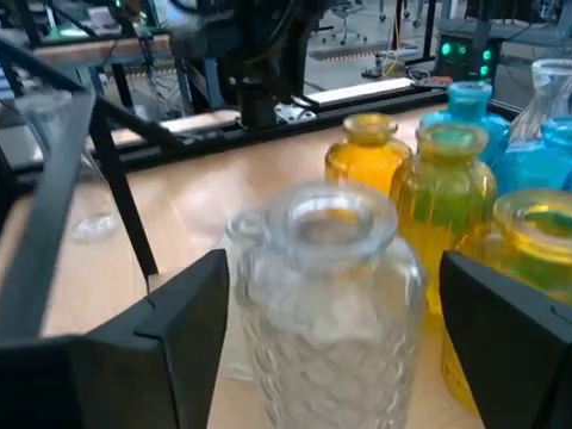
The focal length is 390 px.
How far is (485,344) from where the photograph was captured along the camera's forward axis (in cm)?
7.9

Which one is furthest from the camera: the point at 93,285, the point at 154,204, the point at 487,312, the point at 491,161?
the point at 154,204

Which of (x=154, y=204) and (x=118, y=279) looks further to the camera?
(x=154, y=204)

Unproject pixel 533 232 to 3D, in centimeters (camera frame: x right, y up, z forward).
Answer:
(9.9, -0.7, 14.9)

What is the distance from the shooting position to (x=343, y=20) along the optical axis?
16.861 ft

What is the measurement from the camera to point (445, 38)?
11.287 ft

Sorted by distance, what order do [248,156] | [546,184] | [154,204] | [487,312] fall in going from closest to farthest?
1. [487,312]
2. [546,184]
3. [154,204]
4. [248,156]

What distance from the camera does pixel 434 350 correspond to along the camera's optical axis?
0.263 metres

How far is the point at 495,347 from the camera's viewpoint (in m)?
0.076

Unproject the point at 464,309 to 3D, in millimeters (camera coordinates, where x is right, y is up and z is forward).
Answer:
(41, -22, 87)

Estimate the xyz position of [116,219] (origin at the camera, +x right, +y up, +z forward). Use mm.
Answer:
(-195, -6, 446)

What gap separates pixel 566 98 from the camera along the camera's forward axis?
0.285m

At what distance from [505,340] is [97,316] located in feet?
1.081

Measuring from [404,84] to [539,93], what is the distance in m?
0.532

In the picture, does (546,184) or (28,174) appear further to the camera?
(28,174)

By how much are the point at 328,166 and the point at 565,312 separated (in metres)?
0.203

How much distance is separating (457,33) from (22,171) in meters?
3.786

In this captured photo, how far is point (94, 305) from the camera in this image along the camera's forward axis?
1.107 ft

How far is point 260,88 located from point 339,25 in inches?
205.10

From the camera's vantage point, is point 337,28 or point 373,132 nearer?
point 373,132

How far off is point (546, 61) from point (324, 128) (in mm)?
367

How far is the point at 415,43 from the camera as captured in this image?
4469 mm

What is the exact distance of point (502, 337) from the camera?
7.3cm
